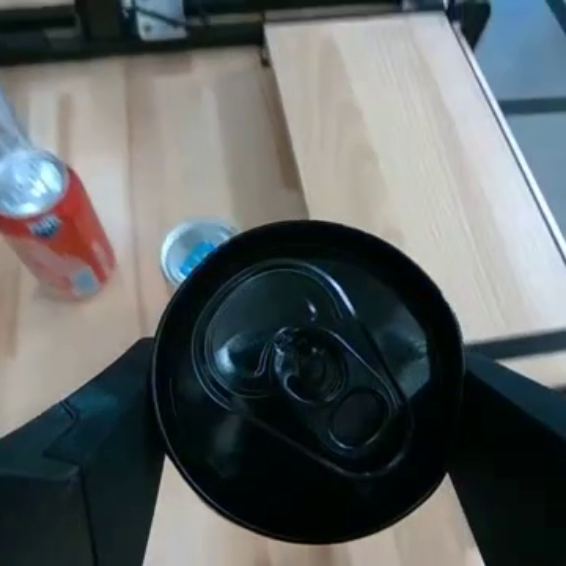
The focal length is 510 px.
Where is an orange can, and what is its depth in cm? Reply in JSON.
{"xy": [38, 205], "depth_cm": 32.6}
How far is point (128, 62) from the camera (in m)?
0.558
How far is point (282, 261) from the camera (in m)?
0.093
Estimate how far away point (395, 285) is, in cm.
9.3
